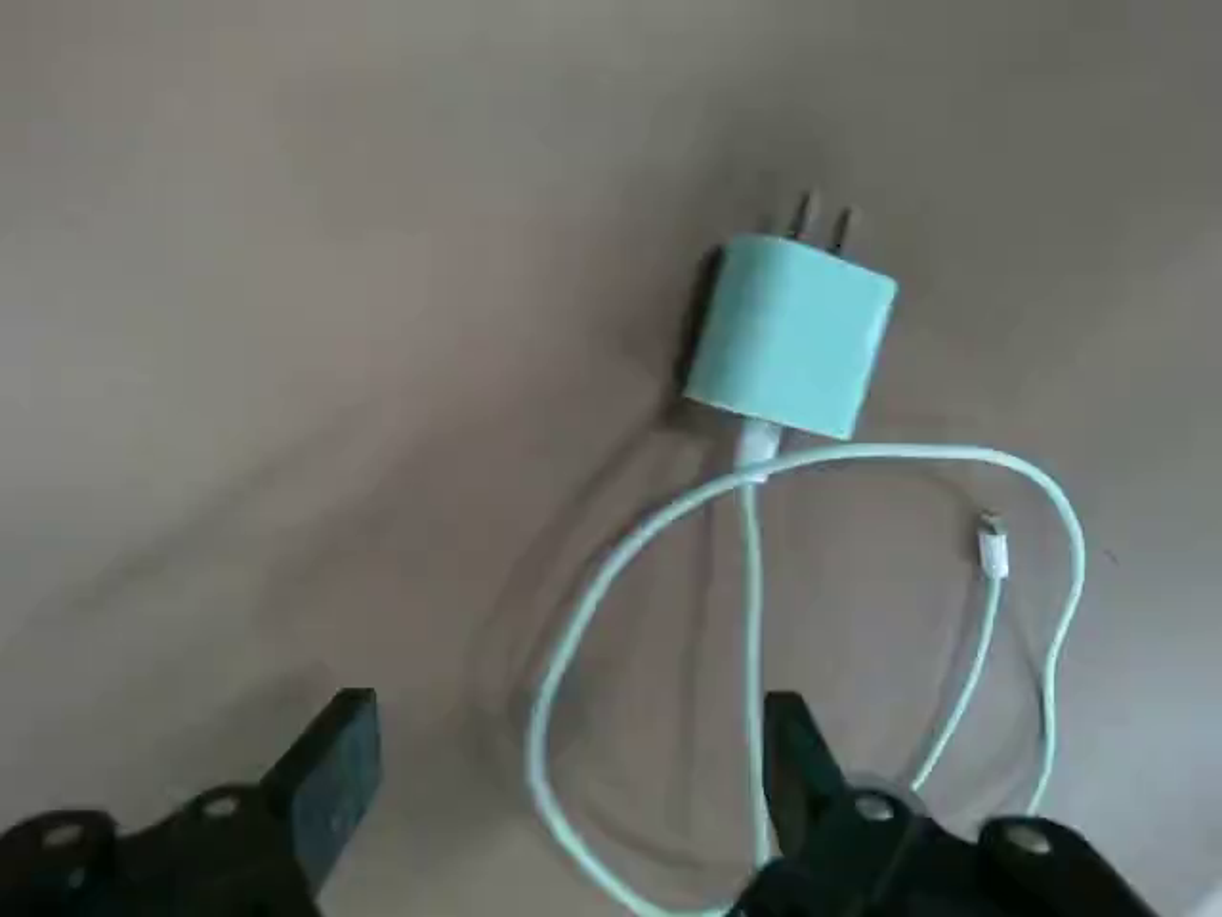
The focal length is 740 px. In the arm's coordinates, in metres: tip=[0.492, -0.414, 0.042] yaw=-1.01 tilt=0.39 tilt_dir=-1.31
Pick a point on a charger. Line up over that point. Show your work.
Charger: at (791, 337)
Spot straight below the gripper: (523, 619)
Offset right in the picture ≈ 0.062 m
Offset up in the picture ≈ 0.074 m
Picture right, in the arm's axes = (cos(yaw), sin(yaw)) = (cos(-1.01), sin(-1.01)) = (0.532, -0.847)
Picture up, in the arm's axes = (-sin(yaw), cos(yaw)) = (0.847, 0.532)
Move = offset right × picture right + offset up × picture up = 0.062 × (0.532, -0.847) + 0.074 × (0.847, 0.532) = (0.096, -0.013) m
New position = tip + move = (0.492, -0.414) + (0.096, -0.013) = (0.588, -0.427) m
Distance to move = √(0.096² + (-0.013)²) = 0.097 m
Lined up before the move (within 0.02 m)? 0.097 ≥ 0.02, so no
